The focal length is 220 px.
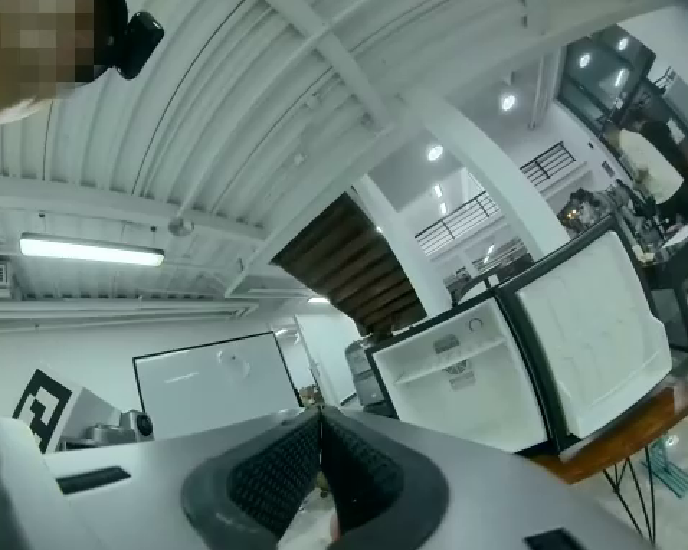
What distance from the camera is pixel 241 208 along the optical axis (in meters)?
1.935

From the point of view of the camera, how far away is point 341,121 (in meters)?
1.642

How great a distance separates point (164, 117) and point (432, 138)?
17.613ft

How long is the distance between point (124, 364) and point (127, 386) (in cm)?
27.4

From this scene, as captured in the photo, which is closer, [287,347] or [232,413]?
[232,413]

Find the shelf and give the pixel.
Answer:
[446, 360]

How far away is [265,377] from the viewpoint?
1.608 m

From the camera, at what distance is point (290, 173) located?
1870mm

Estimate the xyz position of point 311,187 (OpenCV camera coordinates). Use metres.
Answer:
(-0.290, -0.818, 1.960)

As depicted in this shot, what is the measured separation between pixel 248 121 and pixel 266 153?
0.316 metres

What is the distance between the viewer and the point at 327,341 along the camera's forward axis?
13.100 feet

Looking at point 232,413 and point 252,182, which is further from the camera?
point 252,182

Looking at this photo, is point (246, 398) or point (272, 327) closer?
point (246, 398)

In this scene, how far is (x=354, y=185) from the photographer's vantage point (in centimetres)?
203.0

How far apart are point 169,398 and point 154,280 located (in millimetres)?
1697

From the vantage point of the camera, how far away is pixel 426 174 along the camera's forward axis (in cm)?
546.7

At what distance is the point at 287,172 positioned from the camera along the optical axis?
1.843 meters

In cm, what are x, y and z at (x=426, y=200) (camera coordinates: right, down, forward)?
(243.0, -218.0, 616.4)
